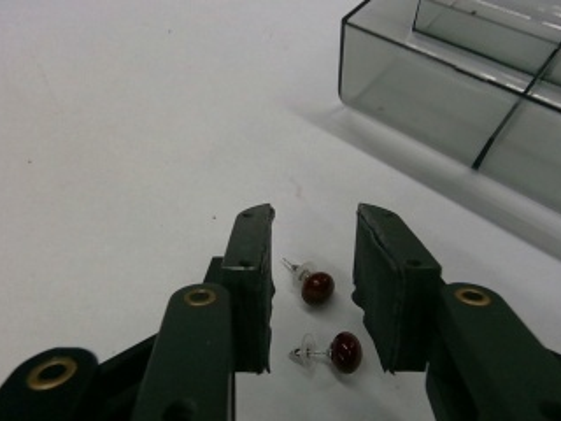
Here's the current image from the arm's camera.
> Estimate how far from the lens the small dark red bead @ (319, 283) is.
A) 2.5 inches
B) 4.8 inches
B
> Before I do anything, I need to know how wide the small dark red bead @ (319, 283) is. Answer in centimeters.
1.1 centimeters.
